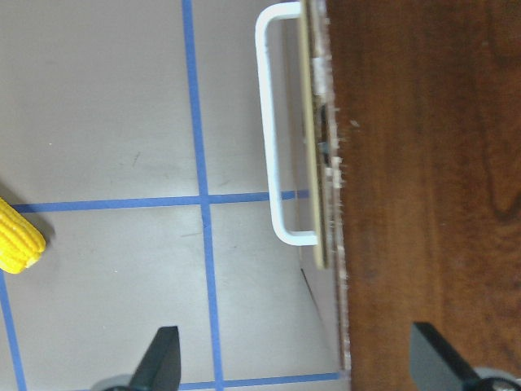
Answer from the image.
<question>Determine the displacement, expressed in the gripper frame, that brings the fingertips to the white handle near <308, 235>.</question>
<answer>right: 0.019m, up: 0.017m, forward: 0.115m</answer>
